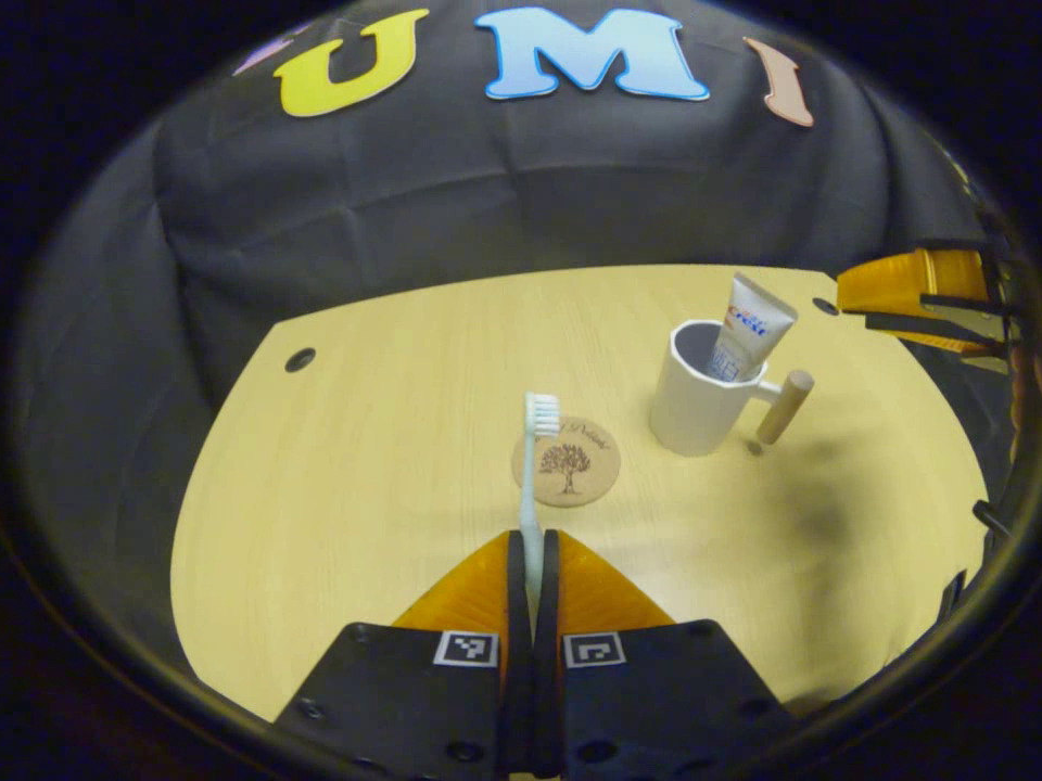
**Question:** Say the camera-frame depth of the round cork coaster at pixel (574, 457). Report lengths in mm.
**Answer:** It's roughly 302 mm from the lens.

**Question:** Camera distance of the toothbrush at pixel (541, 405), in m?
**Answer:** Roughly 0.155 m from the viewpoint.

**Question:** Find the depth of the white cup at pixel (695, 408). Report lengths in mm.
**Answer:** It's roughly 251 mm from the lens.

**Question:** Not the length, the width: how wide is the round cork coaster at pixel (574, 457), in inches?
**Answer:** I'd say 3.0 in.

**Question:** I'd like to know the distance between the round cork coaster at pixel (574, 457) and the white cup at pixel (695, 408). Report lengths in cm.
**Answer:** It's about 11.5 cm.

